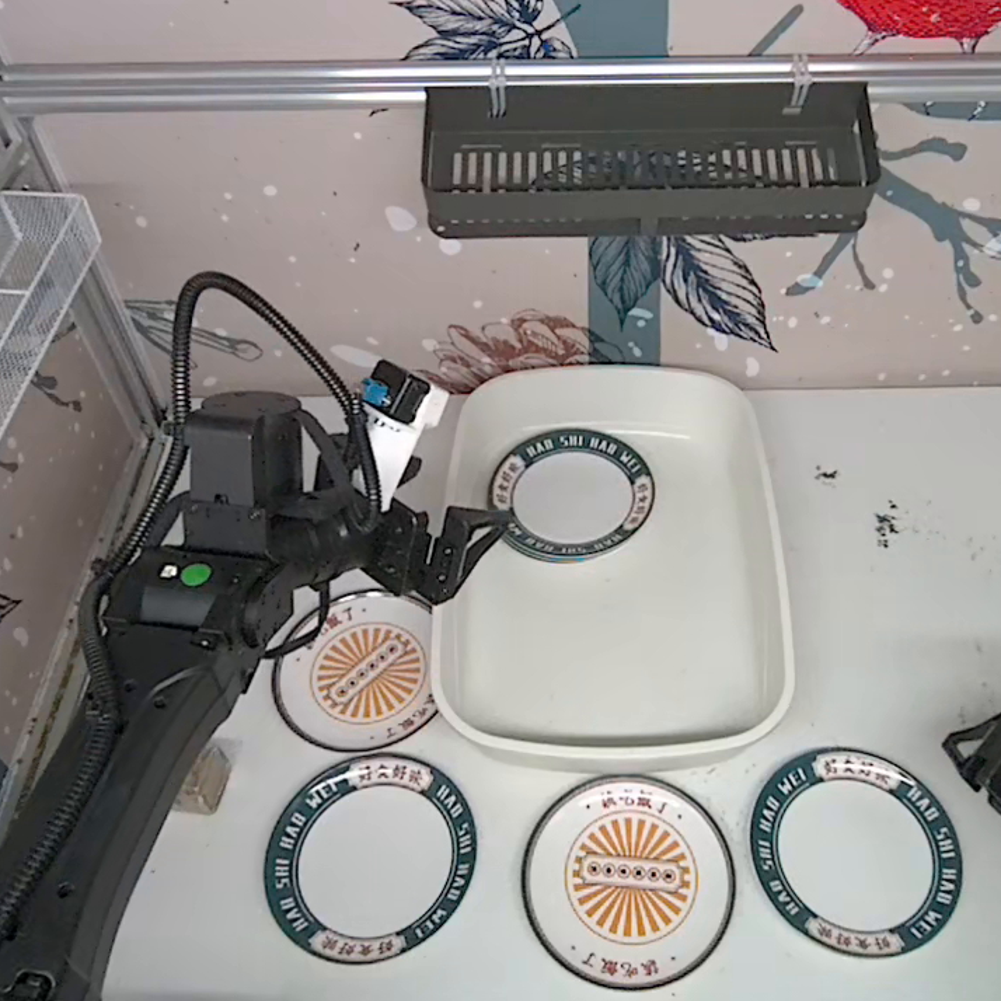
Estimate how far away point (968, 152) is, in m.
1.03
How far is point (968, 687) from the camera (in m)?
0.99
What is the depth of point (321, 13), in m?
0.92
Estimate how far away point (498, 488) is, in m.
1.12
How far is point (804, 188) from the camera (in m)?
0.94
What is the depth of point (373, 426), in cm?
65.6
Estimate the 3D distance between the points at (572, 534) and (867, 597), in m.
0.32
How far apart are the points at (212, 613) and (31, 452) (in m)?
0.60
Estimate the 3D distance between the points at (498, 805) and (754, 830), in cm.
22.6
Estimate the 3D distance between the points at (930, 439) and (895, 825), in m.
0.49
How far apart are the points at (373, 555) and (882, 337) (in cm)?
75.9
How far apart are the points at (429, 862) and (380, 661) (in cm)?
20.8
